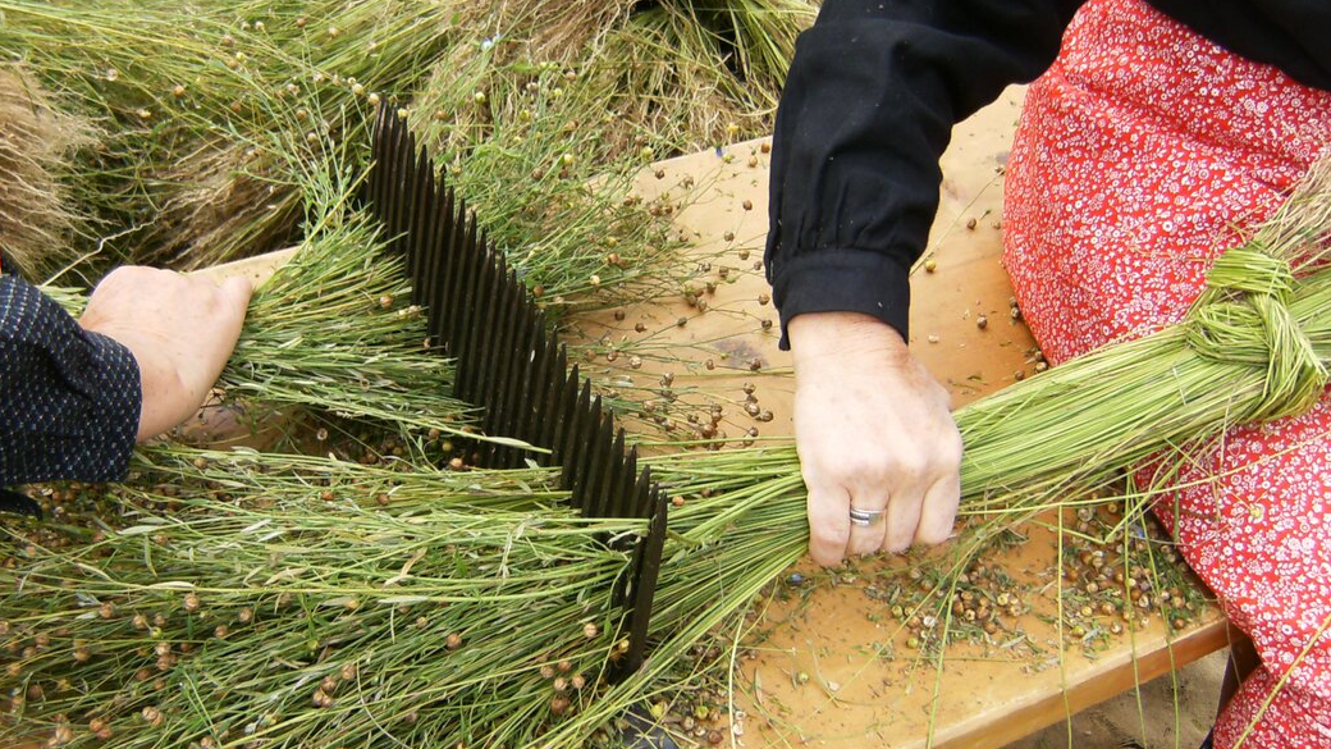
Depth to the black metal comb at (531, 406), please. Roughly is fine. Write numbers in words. Eighty-three centimetres
